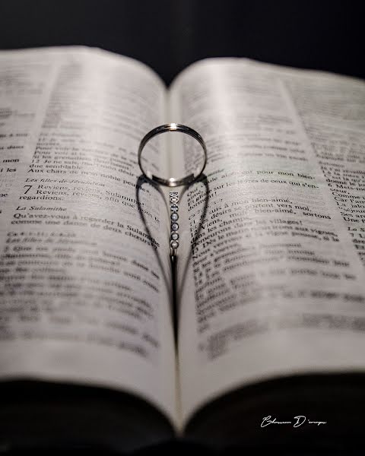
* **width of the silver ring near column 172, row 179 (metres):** 0.021
